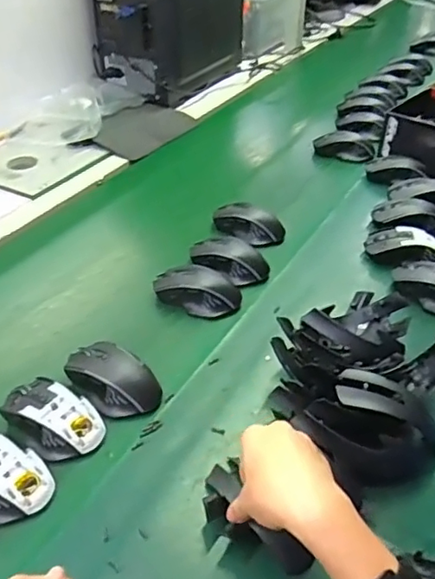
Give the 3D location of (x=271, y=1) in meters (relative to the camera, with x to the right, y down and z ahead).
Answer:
(0.146, -0.786, 1.581)

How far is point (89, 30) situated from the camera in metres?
1.223

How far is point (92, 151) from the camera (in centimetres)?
110.8

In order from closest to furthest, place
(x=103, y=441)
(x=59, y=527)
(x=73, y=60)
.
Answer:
(x=59, y=527) → (x=103, y=441) → (x=73, y=60)

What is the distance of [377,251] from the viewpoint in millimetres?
811

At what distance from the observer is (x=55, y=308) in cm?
71.2

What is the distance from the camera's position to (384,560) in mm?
362

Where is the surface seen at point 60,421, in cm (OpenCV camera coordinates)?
(-15.8, 13.3, 56.3)

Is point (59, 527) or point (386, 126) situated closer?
point (59, 527)

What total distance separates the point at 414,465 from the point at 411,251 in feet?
1.167

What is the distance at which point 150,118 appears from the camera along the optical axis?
1.230 meters

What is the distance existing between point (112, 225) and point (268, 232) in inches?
10.29

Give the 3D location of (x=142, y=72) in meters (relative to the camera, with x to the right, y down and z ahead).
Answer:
(-0.160, -0.463, 1.226)

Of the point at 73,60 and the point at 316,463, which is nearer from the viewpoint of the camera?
the point at 316,463

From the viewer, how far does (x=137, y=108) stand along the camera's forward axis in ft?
4.116

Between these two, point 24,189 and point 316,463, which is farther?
point 24,189

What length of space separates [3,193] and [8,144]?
163 mm

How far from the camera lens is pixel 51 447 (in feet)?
1.826

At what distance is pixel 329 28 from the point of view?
5.917ft

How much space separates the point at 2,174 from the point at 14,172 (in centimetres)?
2.2

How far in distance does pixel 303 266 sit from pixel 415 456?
13.43 inches

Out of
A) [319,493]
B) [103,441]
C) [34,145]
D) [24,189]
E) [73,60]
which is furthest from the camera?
[73,60]

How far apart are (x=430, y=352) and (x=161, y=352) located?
0.306 metres
